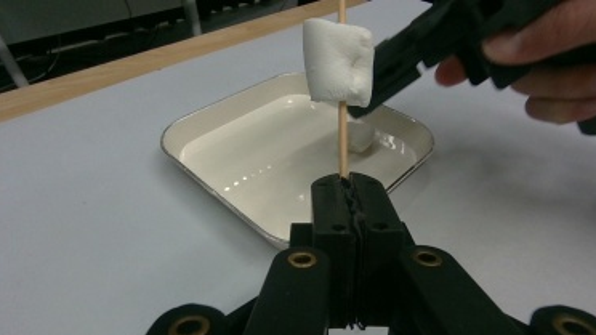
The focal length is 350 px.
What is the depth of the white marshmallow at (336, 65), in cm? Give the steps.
True size: about 2.4 cm
Edge pixels: (335, 100), (339, 24)
Size in pixels = sqrt((339 - 335)^2 + (100 - 24)^2) = 76 px
Depth = focal length * true size / size in pixels = 350 * 2.4 / 76 = 11.1 cm
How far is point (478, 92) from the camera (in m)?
0.33
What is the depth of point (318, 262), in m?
0.07
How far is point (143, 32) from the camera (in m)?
1.95
